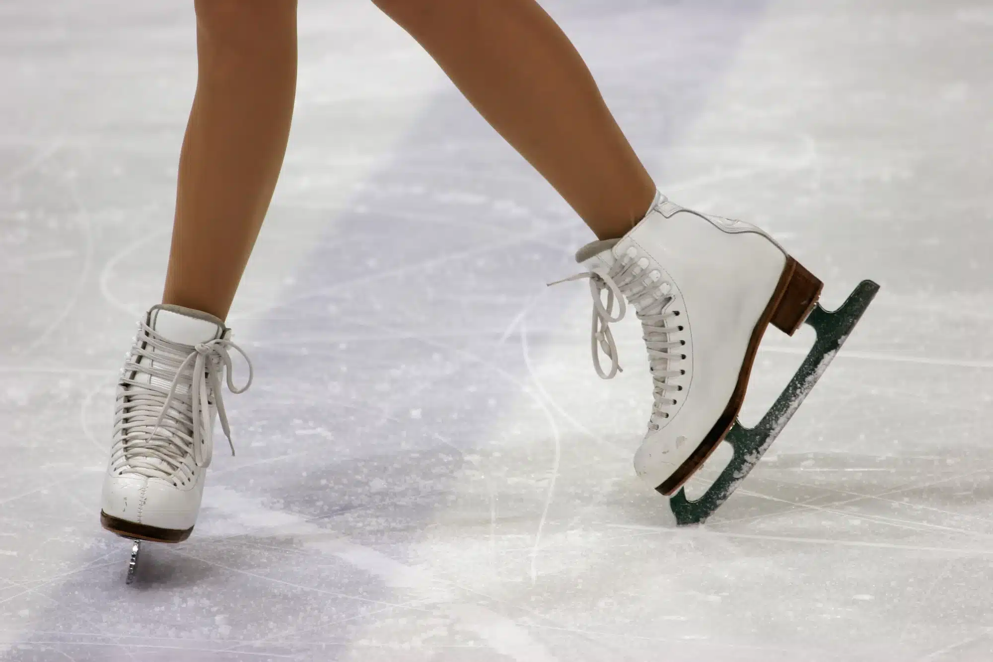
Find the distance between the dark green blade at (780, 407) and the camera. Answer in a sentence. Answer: Looking through the camera, the dark green blade at (780, 407) is about 1.45 m away.
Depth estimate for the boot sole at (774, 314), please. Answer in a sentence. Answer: Looking through the camera, the boot sole at (774, 314) is about 1.45 m away.
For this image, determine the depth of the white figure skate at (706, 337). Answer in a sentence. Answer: The distance between the lens and the white figure skate at (706, 337) is 1.44 m.
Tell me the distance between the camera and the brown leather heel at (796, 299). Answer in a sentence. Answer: The brown leather heel at (796, 299) sits 1.45 m from the camera.
